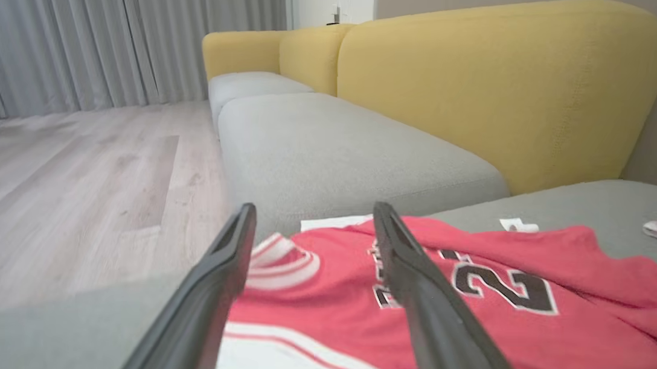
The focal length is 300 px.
What's the z-distance of the spot at [270, 92] from the camera?
A) 874 mm B) 2544 mm C) 1491 mm
=> C)
What is the distance between the spot at [270, 92] and the spot at [85, 366], measured point to point?
A) 710 mm B) 1424 mm C) 354 mm D) 2854 mm
=> B)
Is the spot at [599, 26] nearer to the camera than the spot at [54, 155], or the other way round?
A) the spot at [54, 155] B) the spot at [599, 26]
=> B)
So how far away from us is the spot at [385, 78] in this picture?
A) 1869 mm B) 1123 mm
=> B)
Distance from camera to the spot at [387, 315]: does it exceed 400 mm?
A) Yes B) No
=> B)
Let me know the depth of the spot at [622, 18].
A) 536 mm B) 72 mm C) 141 mm D) 275 mm
=> A)
Can you tell if the spot at [85, 366] is more than 400 mm away from the camera?
A) Yes B) No
=> B)
